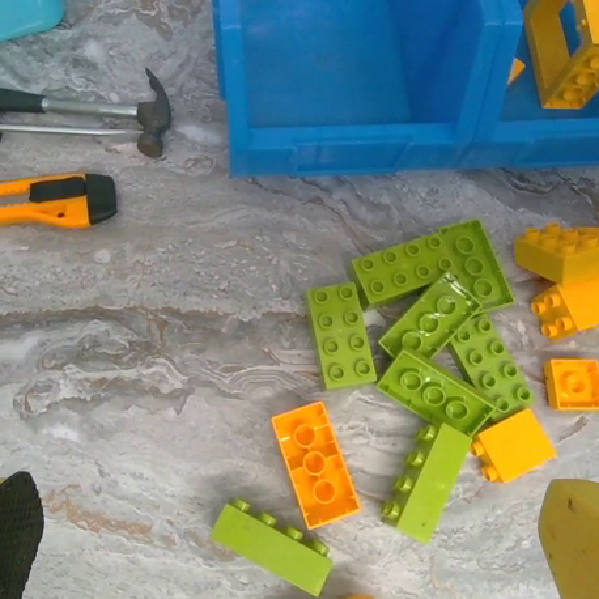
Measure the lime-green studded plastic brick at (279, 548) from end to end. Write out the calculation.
Real size ~ 6.3 cm
Edges: (219, 515), (327, 574)
Size in pixels = sqrt((327 - 219)**2 + (574 - 515)**2) = 123 px
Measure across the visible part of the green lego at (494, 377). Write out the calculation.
Real size ~ 6.0 cm
Edges: (464, 326), (514, 411)
Size in pixels = sqrt((514 - 464)**2 + (411 - 326)**2) = 99 px
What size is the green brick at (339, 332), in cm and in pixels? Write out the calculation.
Real size ~ 6.3 cm
Edges: (329, 285), (351, 385)
Size in pixels = sqrt((351 - 329)**2 + (385 - 285)**2) = 102 px
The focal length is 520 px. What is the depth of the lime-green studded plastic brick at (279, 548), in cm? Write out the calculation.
Distance from the camera = focal length * real size / size in pixels = 520 * 6.3 / 123 = 26.6 cm
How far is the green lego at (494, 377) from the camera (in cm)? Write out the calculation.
Distance from the camera = focal length * real size / size in pixels = 520 * 6.0 / 99 = 31.5 cm
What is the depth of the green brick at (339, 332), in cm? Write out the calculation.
Distance from the camera = focal length * real size / size in pixels = 520 * 6.3 / 102 = 32.1 cm
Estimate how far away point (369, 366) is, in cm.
30.5
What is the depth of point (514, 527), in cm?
30.5
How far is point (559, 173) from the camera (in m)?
0.381
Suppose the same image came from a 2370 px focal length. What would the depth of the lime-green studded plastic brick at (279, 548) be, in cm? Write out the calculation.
Distance from the camera = focal length * real size / size in pixels = 2370 * 6.3 / 123 = 121.4 cm
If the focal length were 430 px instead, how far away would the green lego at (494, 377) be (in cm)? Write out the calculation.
Distance from the camera = focal length * real size / size in pixels = 430 * 6.0 / 99 = 26.1 cm
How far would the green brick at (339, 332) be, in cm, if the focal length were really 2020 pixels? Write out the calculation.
Distance from the camera = focal length * real size / size in pixels = 2020 * 6.3 / 102 = 124.8 cm
